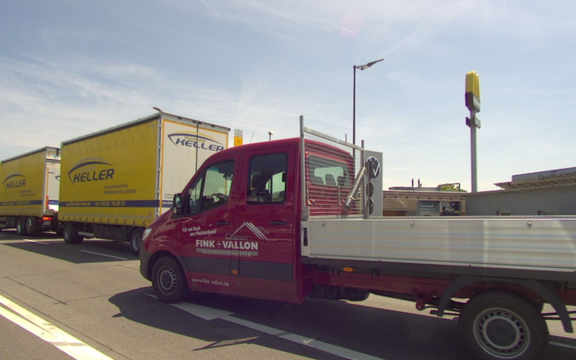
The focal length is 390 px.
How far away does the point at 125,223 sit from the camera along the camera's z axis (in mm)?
11707

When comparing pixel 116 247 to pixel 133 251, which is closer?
pixel 133 251

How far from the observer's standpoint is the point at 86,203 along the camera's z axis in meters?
13.6

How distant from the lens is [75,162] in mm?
14525

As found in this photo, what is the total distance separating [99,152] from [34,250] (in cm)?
386

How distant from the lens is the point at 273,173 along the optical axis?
15.8 feet

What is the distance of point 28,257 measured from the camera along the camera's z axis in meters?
10.8

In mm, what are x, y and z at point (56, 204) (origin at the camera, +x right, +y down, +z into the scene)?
(-10238, 1028, 16808)

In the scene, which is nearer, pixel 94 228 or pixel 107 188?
pixel 107 188

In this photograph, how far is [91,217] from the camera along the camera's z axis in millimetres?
13443

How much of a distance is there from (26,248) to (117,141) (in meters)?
5.15

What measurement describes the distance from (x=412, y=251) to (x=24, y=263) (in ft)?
32.3

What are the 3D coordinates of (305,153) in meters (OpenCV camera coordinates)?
(0.21, -0.30, 4.66)

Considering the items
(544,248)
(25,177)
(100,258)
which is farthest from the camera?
(25,177)

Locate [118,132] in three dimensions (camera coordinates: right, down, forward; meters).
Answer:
(-5.48, -1.49, 12.44)

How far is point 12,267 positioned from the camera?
889 centimetres

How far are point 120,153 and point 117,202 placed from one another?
5.07 ft

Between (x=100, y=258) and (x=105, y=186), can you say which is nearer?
(x=100, y=258)

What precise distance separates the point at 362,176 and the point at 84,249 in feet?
37.5

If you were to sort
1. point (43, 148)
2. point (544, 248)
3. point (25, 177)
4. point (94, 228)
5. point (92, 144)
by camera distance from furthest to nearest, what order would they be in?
point (25, 177)
point (43, 148)
point (94, 228)
point (92, 144)
point (544, 248)

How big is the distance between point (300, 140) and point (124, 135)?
362 inches

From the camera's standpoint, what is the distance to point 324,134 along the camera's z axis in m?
4.62

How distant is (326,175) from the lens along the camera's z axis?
4.48 m
